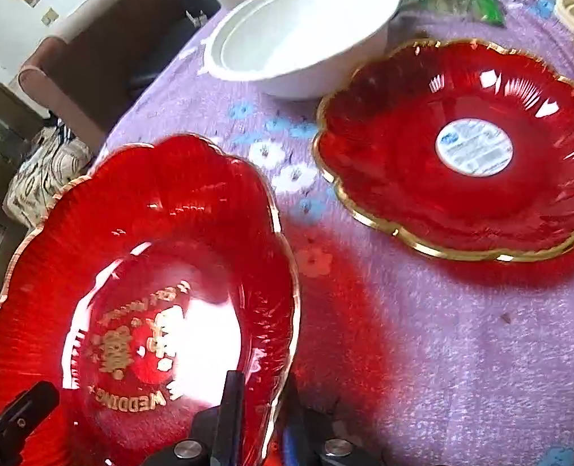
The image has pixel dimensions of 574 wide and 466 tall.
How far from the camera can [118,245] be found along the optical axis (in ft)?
0.65

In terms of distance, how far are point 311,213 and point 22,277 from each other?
18.6 centimetres

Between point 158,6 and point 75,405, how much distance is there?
1690 millimetres

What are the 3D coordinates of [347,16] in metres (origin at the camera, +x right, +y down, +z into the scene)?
(0.050, -0.172, 0.234)

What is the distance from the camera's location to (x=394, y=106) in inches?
7.85

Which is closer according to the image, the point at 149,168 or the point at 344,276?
the point at 344,276

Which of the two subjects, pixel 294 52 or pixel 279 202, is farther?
pixel 294 52

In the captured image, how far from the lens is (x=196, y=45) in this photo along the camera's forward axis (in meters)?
0.41

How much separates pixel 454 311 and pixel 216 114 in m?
0.24

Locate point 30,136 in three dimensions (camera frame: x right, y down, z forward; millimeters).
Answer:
(-2333, -1025, 2548)

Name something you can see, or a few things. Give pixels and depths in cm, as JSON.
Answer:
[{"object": "counter", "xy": [500, 383], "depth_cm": 10.8}, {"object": "white bowl", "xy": [301, 32], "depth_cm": 26.6}]

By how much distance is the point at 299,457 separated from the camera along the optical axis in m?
0.07

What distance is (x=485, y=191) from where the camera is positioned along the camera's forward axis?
154 millimetres

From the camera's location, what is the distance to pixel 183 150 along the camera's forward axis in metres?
0.17

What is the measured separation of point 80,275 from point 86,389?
7.3cm

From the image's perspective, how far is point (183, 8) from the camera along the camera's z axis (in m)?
1.41

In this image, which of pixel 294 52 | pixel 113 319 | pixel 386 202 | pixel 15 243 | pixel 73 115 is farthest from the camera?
pixel 15 243

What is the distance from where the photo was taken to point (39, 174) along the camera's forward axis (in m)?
1.71
